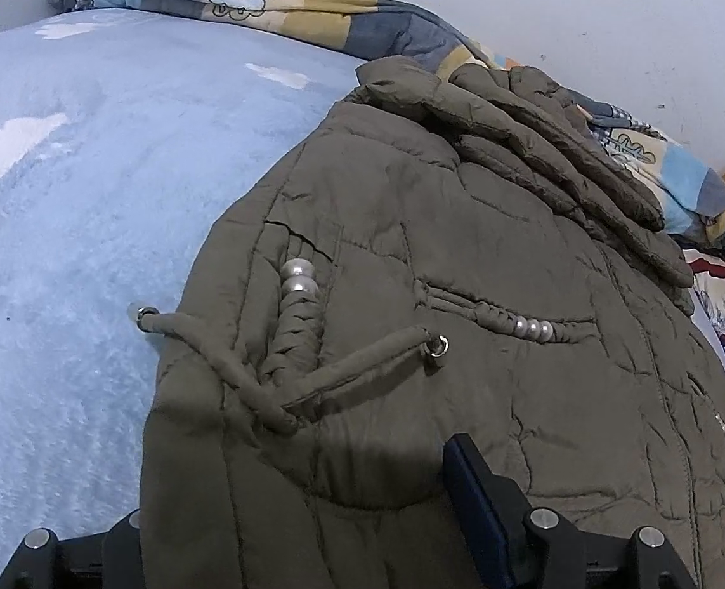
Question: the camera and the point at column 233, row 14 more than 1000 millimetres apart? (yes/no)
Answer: No

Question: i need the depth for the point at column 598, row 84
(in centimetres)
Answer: Depth: 91.8 centimetres.

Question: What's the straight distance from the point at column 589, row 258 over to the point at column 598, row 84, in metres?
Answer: 1.055 metres

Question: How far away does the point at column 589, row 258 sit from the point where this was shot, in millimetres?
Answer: Around 275 millimetres.

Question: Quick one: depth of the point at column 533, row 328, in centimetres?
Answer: The camera is 17.6 centimetres from the point at column 533, row 328.

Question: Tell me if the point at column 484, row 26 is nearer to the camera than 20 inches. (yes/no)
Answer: No

